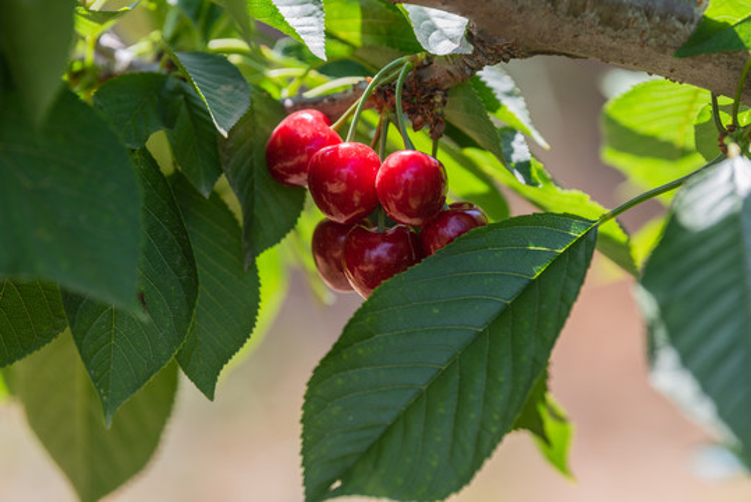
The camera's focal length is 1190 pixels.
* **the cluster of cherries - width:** 5.9 centimeters
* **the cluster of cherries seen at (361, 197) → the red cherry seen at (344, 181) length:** 0.9 centimeters
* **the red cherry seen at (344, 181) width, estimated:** 2.3 centimeters
